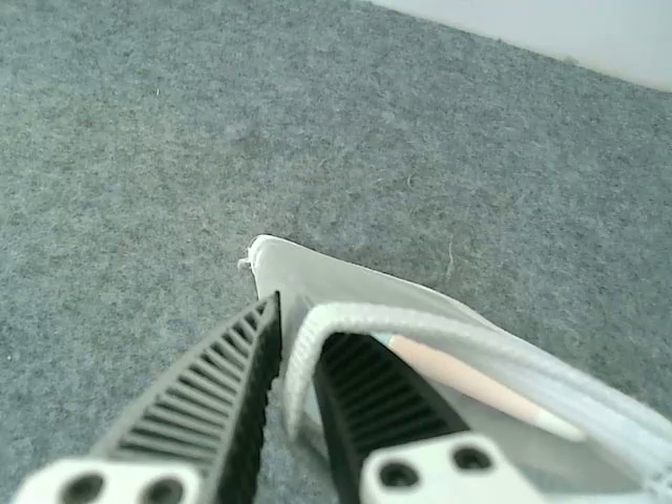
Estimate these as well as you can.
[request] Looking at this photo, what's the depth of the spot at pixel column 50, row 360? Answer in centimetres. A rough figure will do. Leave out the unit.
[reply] 25
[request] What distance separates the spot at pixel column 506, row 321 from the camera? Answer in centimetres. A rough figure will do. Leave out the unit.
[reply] 30
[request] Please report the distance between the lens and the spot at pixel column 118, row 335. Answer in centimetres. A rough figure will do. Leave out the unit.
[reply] 26
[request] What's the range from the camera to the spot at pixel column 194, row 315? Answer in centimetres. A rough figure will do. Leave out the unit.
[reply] 27
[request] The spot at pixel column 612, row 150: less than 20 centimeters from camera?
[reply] nope
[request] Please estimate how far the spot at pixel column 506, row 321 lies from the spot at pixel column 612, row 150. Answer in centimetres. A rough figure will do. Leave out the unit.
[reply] 18
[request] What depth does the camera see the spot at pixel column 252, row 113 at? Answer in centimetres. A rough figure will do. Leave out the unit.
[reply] 33
